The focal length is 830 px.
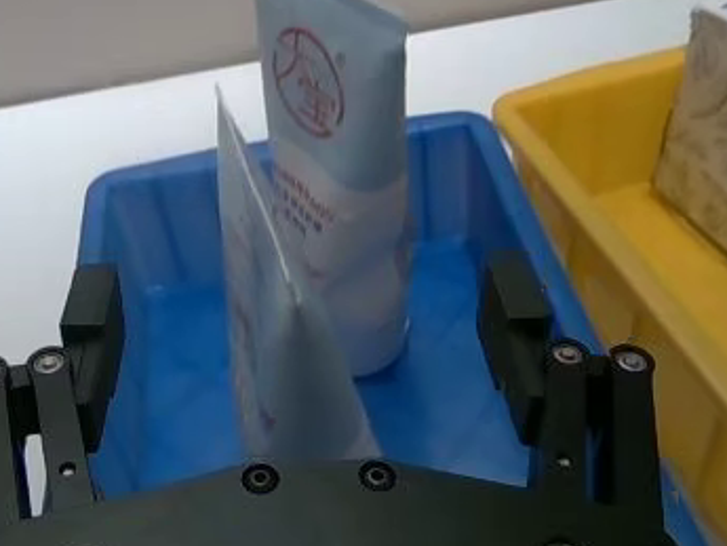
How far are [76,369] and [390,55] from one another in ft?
0.439

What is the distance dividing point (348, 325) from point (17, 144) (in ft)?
0.850

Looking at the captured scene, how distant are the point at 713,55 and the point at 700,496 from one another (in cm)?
17.5

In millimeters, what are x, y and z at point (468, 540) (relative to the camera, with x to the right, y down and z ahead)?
(14, 36, 118)

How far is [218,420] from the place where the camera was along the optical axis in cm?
33.8

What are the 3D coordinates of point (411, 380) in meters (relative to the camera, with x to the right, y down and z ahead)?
(0.019, 0.044, 0.352)

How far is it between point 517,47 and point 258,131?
0.599 ft

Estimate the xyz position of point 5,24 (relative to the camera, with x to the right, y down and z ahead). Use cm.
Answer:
(-20.7, -14.4, 45.1)

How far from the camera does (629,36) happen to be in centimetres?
54.4

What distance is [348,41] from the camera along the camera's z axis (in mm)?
249

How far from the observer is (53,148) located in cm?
46.6

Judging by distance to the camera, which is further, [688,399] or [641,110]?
[641,110]

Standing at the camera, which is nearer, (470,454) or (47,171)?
(470,454)

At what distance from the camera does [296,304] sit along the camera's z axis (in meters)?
0.164

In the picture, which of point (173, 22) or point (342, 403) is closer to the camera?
point (342, 403)

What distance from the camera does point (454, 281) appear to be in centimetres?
39.2

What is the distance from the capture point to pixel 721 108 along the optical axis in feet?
1.186

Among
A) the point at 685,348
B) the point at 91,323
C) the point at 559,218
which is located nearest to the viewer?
the point at 91,323

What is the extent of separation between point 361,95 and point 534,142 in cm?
12.9

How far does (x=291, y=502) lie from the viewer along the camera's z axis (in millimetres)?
121

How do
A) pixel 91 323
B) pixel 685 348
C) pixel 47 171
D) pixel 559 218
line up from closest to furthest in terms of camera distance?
1. pixel 91 323
2. pixel 685 348
3. pixel 559 218
4. pixel 47 171

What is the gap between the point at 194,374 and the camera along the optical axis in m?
0.356

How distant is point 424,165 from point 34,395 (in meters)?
0.264
